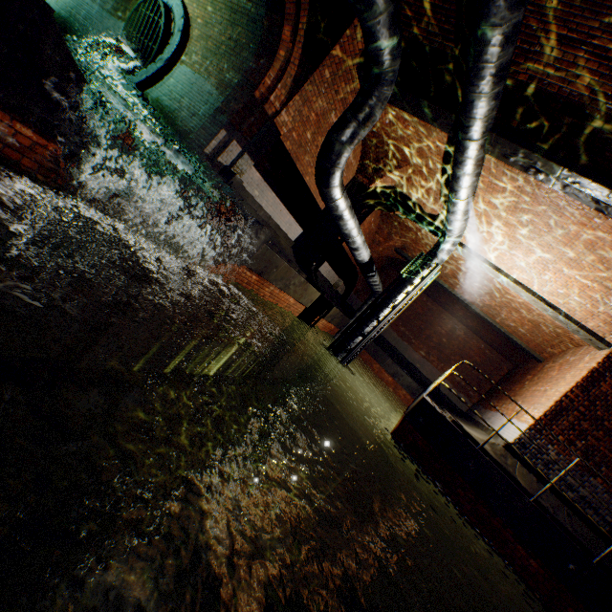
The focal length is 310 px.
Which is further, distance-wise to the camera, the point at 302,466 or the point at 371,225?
the point at 371,225

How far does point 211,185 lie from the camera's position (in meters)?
7.11

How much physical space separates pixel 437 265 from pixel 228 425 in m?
8.40

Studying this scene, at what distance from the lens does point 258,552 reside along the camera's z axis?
6.60 m

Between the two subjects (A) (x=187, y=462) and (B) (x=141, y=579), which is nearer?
(B) (x=141, y=579)

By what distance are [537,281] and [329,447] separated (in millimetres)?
10466

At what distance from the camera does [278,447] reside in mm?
11156

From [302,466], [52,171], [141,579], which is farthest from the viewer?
[302,466]

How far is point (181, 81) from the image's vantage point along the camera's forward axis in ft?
30.2

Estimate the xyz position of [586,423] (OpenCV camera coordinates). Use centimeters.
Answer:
(721, 301, 786)

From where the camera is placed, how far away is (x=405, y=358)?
19062mm

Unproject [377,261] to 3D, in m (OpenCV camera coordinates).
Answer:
(4.39, -2.74, 18.84)

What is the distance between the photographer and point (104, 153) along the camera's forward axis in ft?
12.5

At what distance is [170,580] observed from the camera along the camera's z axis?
5273mm

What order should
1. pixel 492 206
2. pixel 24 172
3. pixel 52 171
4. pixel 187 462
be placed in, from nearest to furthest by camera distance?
pixel 24 172
pixel 52 171
pixel 187 462
pixel 492 206

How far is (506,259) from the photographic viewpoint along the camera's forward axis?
9.05 metres

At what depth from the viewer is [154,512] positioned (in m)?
5.93

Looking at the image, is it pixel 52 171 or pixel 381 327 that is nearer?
pixel 52 171

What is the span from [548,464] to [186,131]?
1319 cm

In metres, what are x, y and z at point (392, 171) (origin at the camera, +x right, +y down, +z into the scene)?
(2.87, -4.46, 10.16)

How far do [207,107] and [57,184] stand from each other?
6200 mm

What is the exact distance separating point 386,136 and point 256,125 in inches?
160

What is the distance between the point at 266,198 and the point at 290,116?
7.79 ft
